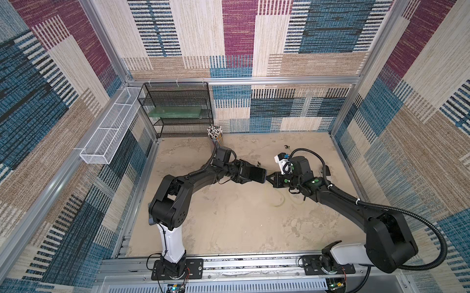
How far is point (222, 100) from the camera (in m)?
1.08
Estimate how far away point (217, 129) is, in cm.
99.7
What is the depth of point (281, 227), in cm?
85.4
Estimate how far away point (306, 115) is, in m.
1.18
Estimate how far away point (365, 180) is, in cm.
97.7
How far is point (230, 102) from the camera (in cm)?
109.6
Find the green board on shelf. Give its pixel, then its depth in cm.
(155, 111), 104.0 cm
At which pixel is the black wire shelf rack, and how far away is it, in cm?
(182, 109), 108.5 cm
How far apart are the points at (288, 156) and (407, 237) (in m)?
0.43
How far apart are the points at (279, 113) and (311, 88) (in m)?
0.22
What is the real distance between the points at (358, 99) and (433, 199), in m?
0.60
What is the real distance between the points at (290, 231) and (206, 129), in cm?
64.9
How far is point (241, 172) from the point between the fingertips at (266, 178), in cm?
12.1
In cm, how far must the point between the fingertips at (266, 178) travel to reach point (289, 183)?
14.4
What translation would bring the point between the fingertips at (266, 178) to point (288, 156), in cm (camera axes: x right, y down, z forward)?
8.0, -10.5, -7.9
